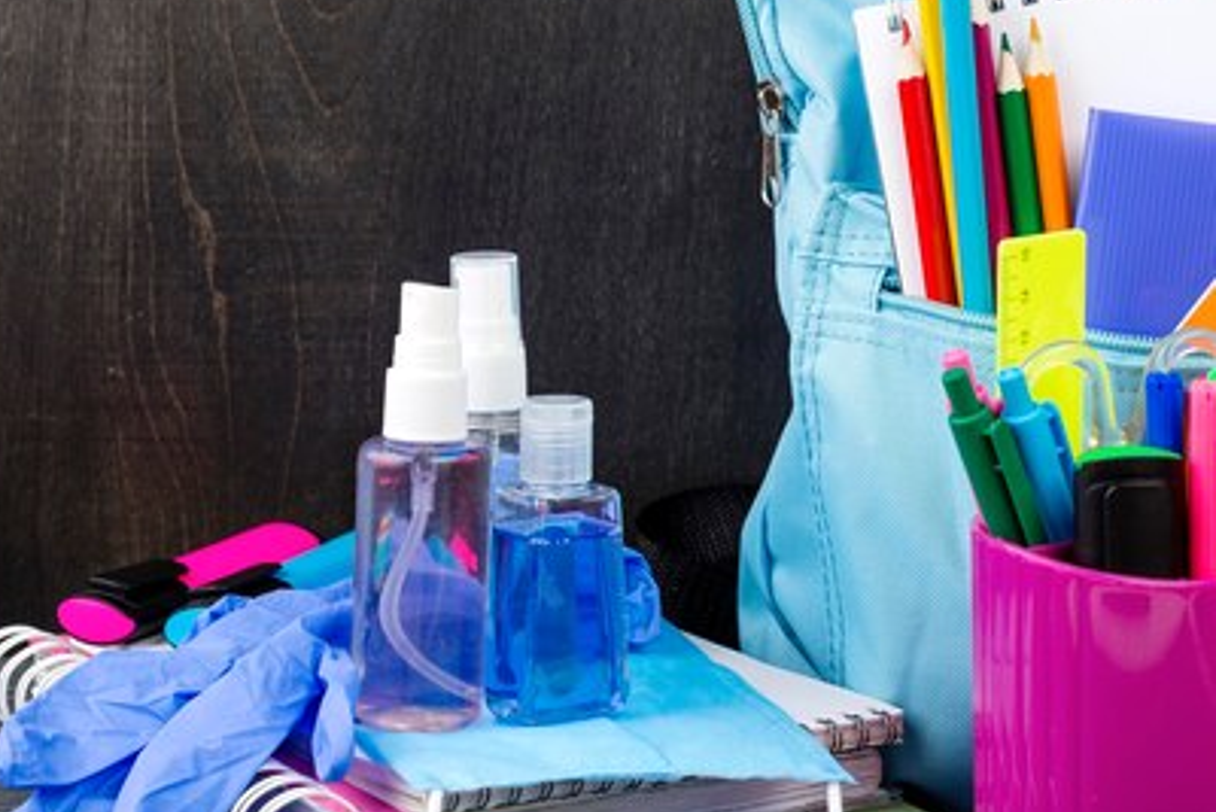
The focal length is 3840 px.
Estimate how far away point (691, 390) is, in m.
1.424
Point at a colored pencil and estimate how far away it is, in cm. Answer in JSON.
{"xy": [934, 50], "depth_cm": 114.7}
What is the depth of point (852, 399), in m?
1.189
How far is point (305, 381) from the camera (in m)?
1.408
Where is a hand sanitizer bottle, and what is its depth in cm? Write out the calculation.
Location: (421, 533)
Opposite edges: (418, 728), (430, 287)
Span in the image = √((430 − 418)² + (728 − 287)²) = 441 px
Real span ≈ 13.0 cm
Distance = focal length × real span / span in the image = 3840 × 13.0 / 441 = 113.2 cm
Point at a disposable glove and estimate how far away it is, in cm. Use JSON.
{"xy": [107, 746], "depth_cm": 110.2}
